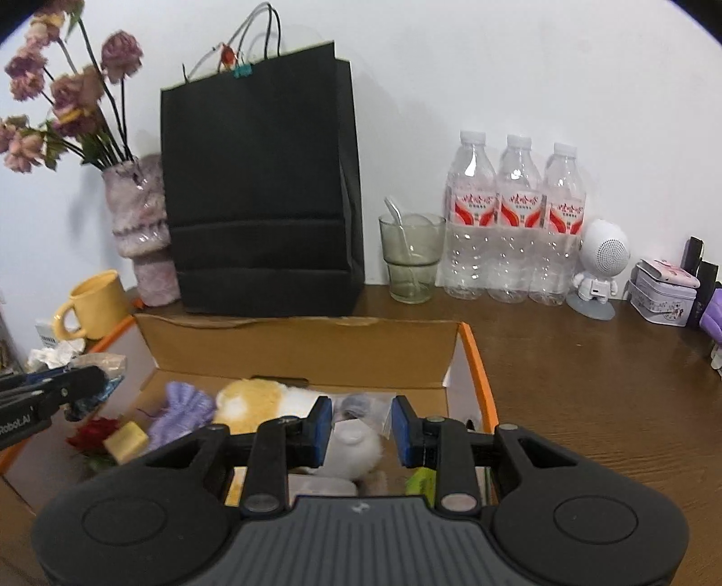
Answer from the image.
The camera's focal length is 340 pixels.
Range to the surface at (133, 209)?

15.0 inches.

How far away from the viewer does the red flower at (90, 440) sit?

7.1 inches.

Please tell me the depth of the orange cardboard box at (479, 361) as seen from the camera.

8.5 inches.

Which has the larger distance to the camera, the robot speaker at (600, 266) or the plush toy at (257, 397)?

The robot speaker.

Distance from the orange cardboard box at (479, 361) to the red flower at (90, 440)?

11.5 inches.

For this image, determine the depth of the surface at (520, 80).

12.6 inches.

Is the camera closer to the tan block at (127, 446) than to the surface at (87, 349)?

Yep.

